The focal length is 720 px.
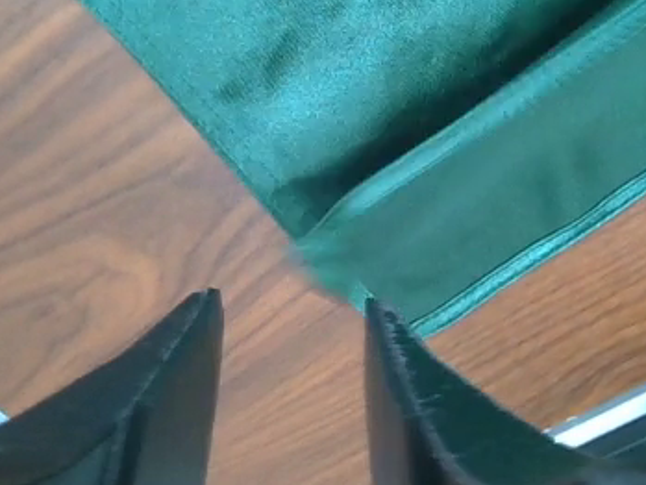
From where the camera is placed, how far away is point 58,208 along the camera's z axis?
0.799ft

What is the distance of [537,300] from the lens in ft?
0.869

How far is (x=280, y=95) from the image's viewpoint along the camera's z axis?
0.727ft

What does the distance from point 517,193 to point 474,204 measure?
0.014 metres

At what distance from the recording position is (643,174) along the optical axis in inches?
9.27

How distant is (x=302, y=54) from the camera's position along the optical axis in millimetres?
215

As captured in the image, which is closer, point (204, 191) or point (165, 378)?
point (165, 378)

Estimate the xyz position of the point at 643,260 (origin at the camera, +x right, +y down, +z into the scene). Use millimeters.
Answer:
(114, 6, 256)

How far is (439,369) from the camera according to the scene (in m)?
0.103

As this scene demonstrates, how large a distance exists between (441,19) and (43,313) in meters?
0.175

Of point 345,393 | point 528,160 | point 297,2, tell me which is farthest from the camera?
point 345,393

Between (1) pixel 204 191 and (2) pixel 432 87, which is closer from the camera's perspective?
(2) pixel 432 87

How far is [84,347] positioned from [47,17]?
4.90 inches

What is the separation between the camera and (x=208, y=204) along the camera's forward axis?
0.243 meters

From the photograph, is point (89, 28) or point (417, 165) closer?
point (89, 28)

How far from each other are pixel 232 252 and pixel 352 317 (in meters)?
0.051

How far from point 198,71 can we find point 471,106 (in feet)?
0.279

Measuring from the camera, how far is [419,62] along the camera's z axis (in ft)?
0.707

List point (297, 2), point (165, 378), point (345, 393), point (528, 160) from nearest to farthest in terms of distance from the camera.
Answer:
point (165, 378)
point (297, 2)
point (528, 160)
point (345, 393)

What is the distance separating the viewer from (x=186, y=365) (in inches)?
4.12

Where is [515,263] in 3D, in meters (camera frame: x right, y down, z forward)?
(0.068, 0.007, 0.254)

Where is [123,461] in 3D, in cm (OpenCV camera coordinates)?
(-2.0, 2.1, 7.2)

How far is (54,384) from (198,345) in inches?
7.65
